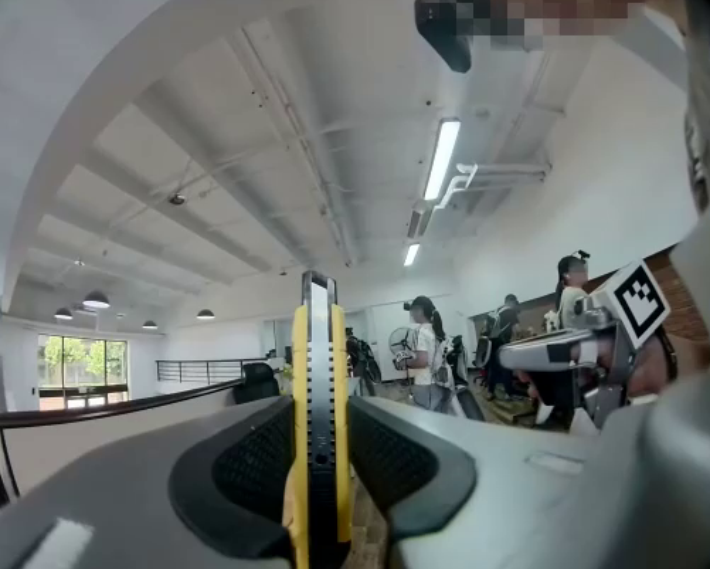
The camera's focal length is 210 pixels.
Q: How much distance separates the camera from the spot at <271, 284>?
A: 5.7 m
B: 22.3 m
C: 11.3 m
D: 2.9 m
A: A
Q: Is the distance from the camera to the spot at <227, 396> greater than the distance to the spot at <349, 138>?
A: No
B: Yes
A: A
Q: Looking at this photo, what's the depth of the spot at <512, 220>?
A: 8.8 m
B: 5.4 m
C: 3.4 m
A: C
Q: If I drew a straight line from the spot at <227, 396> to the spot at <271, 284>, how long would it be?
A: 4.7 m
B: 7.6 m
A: A
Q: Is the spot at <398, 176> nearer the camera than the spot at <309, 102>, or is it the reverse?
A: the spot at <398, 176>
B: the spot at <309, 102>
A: B
